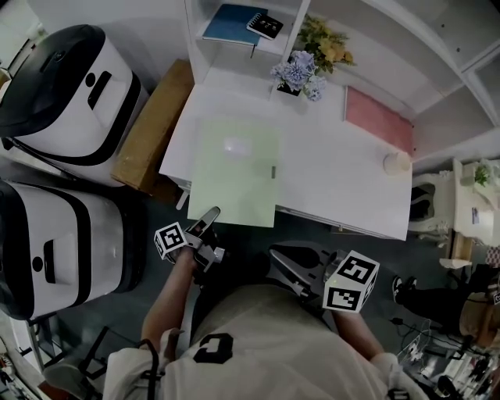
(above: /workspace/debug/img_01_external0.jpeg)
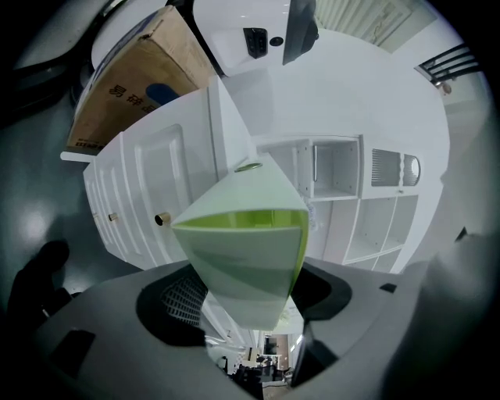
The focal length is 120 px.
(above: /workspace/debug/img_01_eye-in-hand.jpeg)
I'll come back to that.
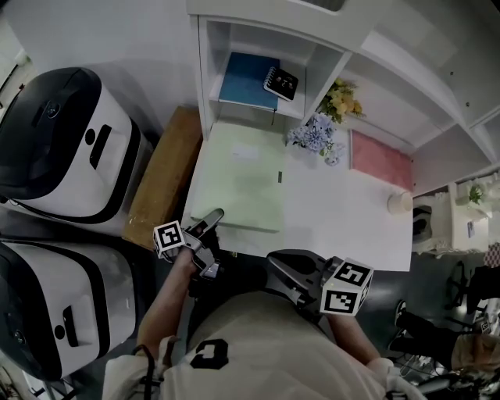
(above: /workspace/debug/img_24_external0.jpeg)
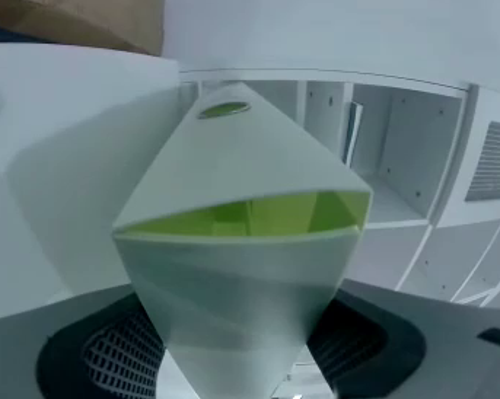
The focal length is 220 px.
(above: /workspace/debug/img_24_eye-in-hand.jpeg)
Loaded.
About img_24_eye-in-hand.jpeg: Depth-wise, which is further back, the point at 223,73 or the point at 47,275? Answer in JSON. {"estimate": "point at 223,73"}
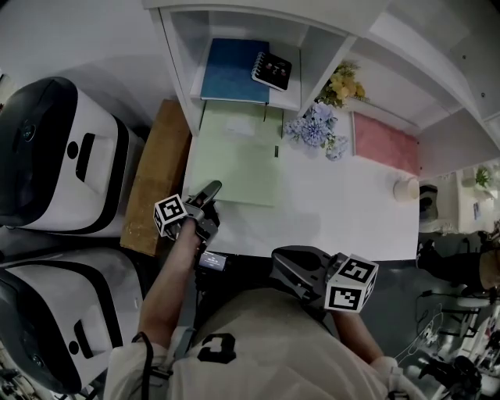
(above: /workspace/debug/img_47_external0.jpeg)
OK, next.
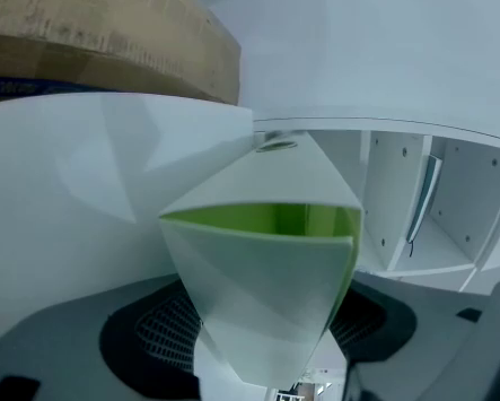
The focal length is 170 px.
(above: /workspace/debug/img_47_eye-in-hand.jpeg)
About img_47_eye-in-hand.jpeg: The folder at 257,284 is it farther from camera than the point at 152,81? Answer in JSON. {"estimate": false}
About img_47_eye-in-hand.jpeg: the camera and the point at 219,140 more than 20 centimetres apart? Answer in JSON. {"estimate": false}
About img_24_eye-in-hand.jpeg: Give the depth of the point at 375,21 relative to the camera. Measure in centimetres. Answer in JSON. {"estimate_cm": 40.0}
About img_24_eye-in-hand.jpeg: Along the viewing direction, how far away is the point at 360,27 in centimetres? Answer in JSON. {"estimate_cm": 41.0}
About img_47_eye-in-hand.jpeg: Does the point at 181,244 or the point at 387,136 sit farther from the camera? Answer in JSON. {"estimate": "point at 387,136"}
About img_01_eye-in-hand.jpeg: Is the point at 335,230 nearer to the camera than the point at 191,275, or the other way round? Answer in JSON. {"estimate": "point at 191,275"}
